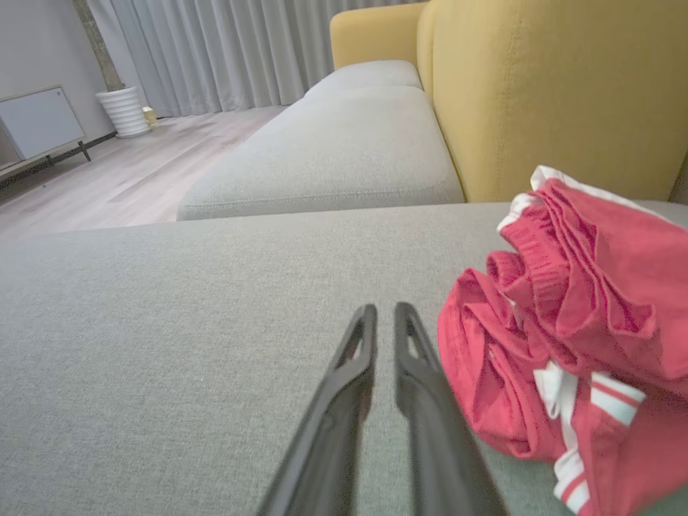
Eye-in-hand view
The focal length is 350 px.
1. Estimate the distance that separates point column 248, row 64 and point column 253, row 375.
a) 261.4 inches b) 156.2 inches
b
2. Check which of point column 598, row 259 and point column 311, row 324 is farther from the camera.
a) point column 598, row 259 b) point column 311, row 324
b
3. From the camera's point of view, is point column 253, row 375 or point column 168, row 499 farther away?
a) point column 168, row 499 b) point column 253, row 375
b
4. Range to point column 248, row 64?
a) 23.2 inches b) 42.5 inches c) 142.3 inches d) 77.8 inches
c
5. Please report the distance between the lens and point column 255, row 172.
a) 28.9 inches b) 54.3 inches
a
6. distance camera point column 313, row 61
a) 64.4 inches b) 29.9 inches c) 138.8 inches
c
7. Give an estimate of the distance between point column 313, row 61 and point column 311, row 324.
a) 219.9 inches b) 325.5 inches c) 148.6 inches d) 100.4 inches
c
